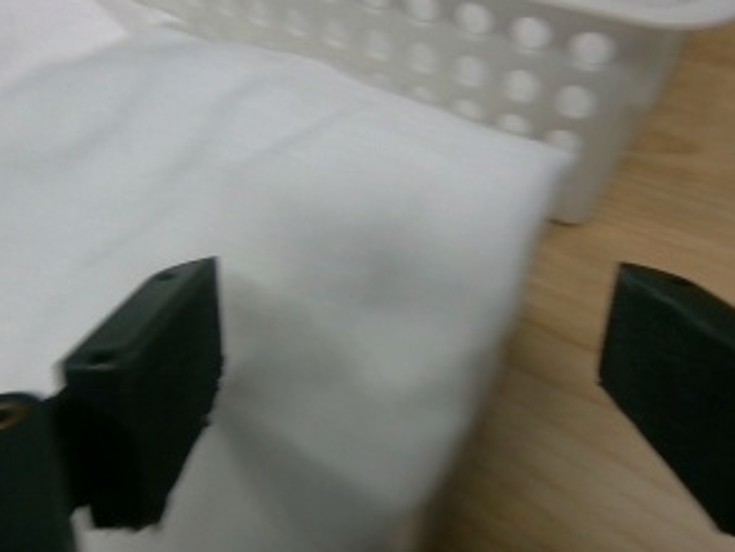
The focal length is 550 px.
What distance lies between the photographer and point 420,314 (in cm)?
12.4

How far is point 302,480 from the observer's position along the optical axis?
4.50 inches

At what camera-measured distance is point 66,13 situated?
18.8cm

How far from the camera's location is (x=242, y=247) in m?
0.123

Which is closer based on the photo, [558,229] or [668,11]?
[668,11]

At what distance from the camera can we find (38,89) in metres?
0.159

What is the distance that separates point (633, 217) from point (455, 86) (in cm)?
8.1

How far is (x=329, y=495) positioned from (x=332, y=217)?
2.40 inches

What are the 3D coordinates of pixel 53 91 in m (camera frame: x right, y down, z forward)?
(-0.092, -0.054, 0.157)

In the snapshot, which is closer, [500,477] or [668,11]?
[668,11]

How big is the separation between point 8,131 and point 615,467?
19.2cm

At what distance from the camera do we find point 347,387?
0.118 m

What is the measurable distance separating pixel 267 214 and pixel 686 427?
0.304 ft

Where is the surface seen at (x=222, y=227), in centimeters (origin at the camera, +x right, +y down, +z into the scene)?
(-3.3, -1.1, 12.4)

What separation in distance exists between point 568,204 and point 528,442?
75 millimetres

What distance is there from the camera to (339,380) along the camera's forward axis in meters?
0.118

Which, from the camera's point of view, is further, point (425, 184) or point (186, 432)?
point (425, 184)

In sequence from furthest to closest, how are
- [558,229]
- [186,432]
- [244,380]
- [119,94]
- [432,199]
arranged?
[558,229]
[119,94]
[432,199]
[244,380]
[186,432]

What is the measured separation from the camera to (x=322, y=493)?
11.4cm

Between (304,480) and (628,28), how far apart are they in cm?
11.9

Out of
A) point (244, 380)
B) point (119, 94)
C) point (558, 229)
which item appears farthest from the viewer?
point (558, 229)

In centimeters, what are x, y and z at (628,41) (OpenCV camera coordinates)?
(5.8, -5.2, 12.1)

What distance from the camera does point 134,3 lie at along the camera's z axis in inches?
7.67
